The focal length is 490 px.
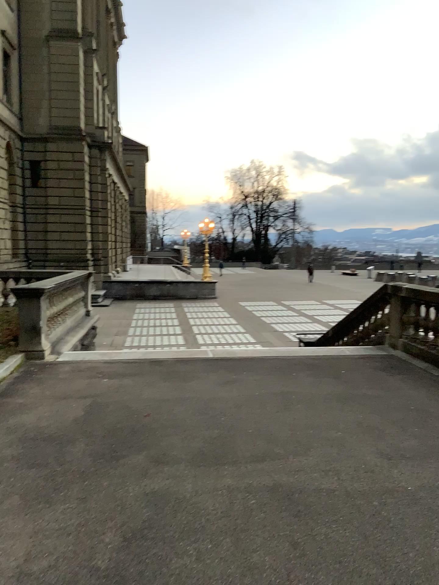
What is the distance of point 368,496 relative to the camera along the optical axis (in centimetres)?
324

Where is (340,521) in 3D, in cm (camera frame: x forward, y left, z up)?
(293, -74, -142)

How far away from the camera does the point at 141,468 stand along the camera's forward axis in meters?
3.59

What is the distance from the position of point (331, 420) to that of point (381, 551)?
1994mm

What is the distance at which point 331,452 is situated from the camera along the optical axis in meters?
3.92

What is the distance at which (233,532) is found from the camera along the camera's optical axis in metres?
2.80

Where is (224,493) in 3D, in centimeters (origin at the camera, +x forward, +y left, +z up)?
(324, -4, -139)

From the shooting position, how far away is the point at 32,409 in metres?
4.80

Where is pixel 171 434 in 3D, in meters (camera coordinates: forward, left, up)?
(4.26, 0.41, -1.30)

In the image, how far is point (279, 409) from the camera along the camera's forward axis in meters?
4.95

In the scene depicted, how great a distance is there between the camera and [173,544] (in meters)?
2.68

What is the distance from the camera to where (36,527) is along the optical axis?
9.19 ft

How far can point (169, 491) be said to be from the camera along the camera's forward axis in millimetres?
3260

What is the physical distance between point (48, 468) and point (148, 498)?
891 millimetres
